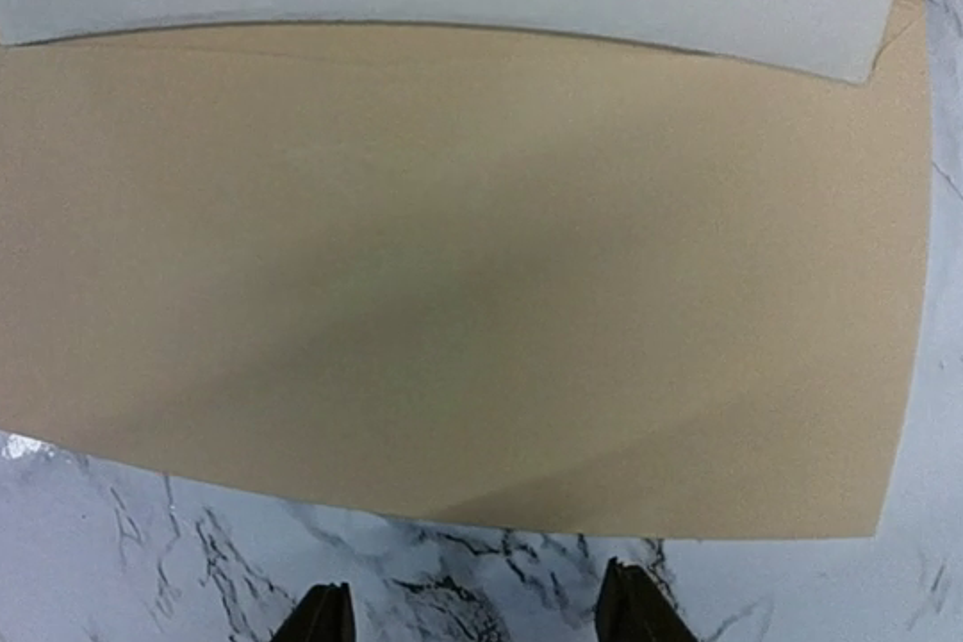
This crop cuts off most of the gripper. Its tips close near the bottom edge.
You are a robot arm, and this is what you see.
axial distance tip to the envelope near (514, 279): 3.5 centimeters
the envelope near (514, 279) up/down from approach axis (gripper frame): up by 4.5 centimeters
